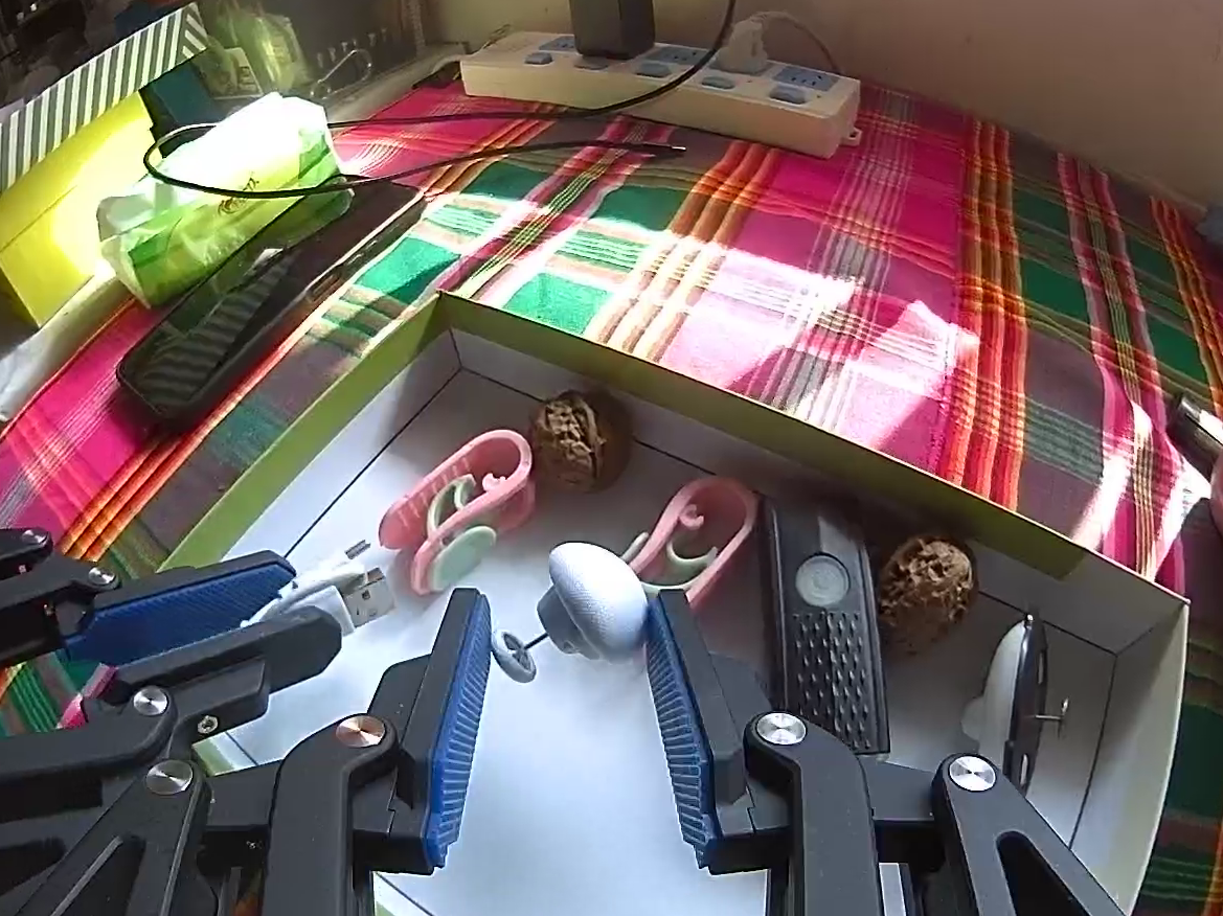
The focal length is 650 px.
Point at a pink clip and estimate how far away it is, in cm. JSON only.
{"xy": [452, 517], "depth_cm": 16.6}
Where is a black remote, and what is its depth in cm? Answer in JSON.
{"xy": [818, 573], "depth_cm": 13.9}
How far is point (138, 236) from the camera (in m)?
0.26
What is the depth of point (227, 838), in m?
0.06
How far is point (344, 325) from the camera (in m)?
0.25
